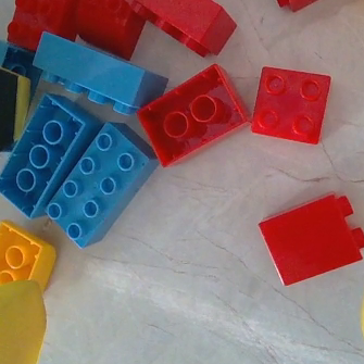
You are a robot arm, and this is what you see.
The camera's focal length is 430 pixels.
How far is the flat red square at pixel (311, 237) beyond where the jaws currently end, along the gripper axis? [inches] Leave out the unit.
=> 3.5
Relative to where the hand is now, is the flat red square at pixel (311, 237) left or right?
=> right
